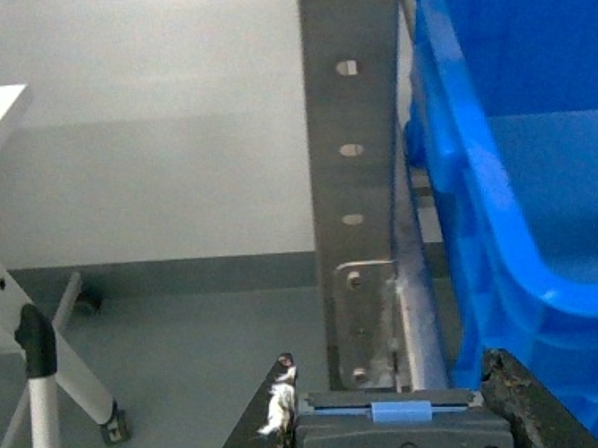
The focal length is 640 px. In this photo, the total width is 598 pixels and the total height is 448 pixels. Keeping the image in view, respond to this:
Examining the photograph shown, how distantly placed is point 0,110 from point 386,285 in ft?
1.945

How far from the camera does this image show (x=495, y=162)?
0.279m

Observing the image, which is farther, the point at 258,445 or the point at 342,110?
the point at 342,110

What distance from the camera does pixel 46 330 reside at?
91.2cm

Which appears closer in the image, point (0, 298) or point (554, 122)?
point (554, 122)

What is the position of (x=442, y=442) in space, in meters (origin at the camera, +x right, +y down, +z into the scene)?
(0.019, 0.029, 0.082)

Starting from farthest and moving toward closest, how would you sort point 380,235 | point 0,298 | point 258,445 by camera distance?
1. point 0,298
2. point 380,235
3. point 258,445

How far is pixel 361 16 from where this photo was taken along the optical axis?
12.41 inches

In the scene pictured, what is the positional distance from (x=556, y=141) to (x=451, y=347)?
0.223 m

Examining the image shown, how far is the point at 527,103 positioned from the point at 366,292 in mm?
229

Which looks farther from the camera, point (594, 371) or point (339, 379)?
point (339, 379)

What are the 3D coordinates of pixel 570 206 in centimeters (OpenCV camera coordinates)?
(20.3, -1.3, 46.7)

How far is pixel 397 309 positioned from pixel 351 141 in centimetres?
12.3

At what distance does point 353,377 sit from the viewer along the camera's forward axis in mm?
475

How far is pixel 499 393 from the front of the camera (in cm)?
8.4

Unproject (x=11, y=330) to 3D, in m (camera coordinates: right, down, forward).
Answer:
(-0.395, 0.148, 0.901)

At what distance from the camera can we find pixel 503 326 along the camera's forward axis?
283 mm

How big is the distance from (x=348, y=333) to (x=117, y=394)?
98.2 centimetres

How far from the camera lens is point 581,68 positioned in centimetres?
50.2

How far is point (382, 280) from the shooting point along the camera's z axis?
1.373 feet

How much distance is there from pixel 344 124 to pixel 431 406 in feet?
0.914

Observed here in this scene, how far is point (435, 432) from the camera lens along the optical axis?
0.083m

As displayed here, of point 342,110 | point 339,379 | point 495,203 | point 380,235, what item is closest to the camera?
point 495,203
